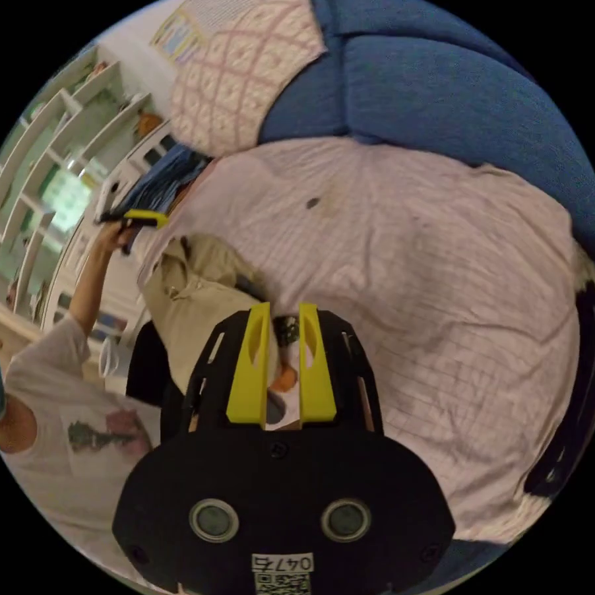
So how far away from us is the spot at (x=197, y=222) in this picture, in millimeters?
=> It's about 601 millimeters away.
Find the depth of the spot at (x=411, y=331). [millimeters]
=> The camera is 236 millimeters from the spot at (x=411, y=331).
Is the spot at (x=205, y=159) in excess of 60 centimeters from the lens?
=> Yes
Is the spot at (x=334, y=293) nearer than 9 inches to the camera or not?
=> No
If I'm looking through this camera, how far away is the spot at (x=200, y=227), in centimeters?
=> 57.2 centimeters, roughly.
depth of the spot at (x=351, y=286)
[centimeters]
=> It's roughly 29.5 centimeters from the lens.
